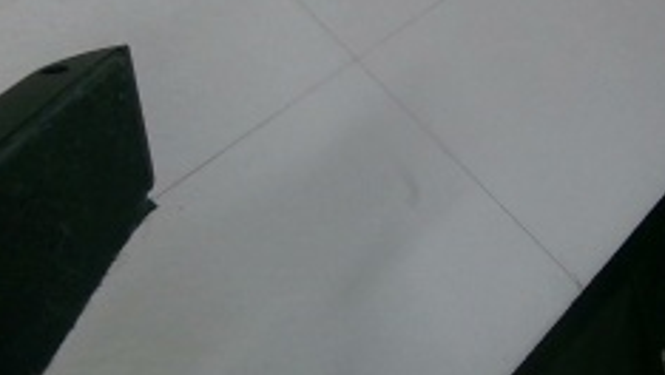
Would you say point x=555, y=169 sits under 300 mm away from the camera? Yes or no?
Answer: Yes.
distance camera point x=657, y=95
Give it in mm. Tell me briefly.
Answer: Somewhere near 224 mm.
Find the depth of point x=177, y=129. Give it in mm. Answer in a sentence.
Answer: It's roughly 198 mm from the lens.
distance camera point x=72, y=21
Give it in mm. Tell me briefly.
Answer: 209 mm from the camera.
Give the 3D distance separating point x=555, y=169 and point x=177, y=129. Give it in mm. Tell me briefly.
Answer: About 126 mm.
Please tell me the depth of point x=271, y=200 as seen from the camera. Give it in mm. Tell me briefly.
Answer: Depth: 193 mm.
what is distance between point x=197, y=75 and point x=271, y=200
Give it in mm. Tell me briefly.
Answer: 50 mm or so.
distance camera point x=217, y=66
Give it in mm. Tell me briefly.
Answer: Roughly 208 mm.
